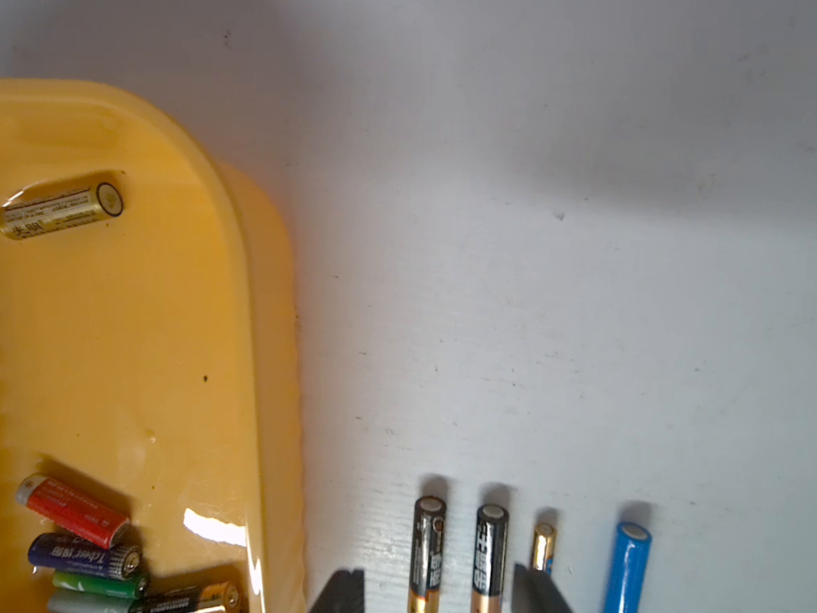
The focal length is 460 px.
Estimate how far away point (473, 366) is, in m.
0.193
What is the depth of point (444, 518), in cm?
19.6
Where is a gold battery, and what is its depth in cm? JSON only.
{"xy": [58, 204], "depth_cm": 18.6}
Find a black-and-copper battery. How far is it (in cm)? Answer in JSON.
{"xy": [429, 509], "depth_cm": 19.5}
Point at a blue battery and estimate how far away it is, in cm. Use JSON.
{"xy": [632, 534], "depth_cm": 19.0}
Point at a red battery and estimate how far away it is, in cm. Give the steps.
Location: (49, 497)
Edge pixels: (21, 483), (119, 535)
Span in the image = sqrt((119 - 21)**2 + (535 - 483)**2) = 111 px
Real span ~ 5.0 cm
Distance from the camera = focal length * real span / span in the image = 460 * 5.0 / 111 = 20.7 cm
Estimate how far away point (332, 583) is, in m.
0.091
